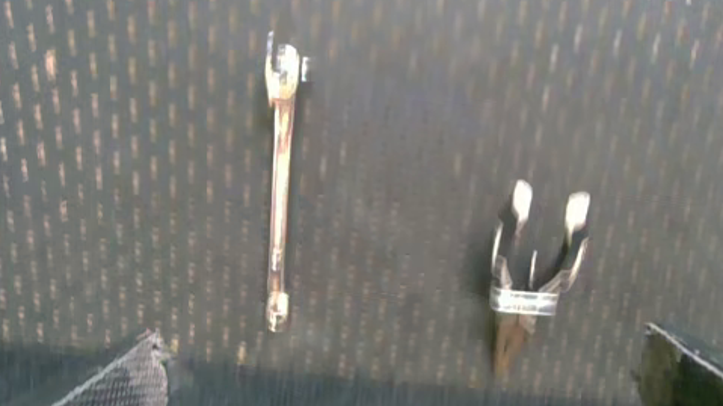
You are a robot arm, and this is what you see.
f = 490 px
depth of the spot at (242, 299) = 385 millimetres.
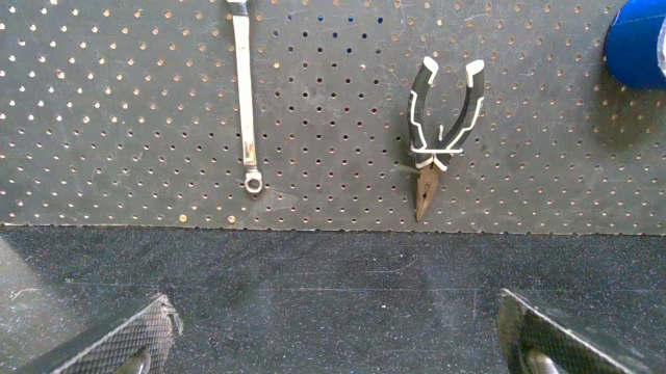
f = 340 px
depth of the spot at (214, 103) = 318 millimetres.
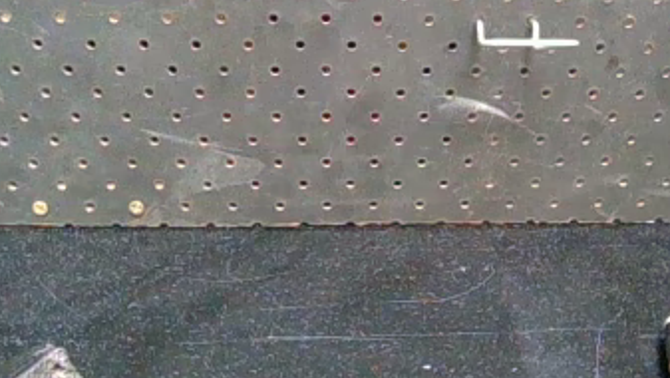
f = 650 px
depth of the spot at (474, 203) = 373 millimetres.
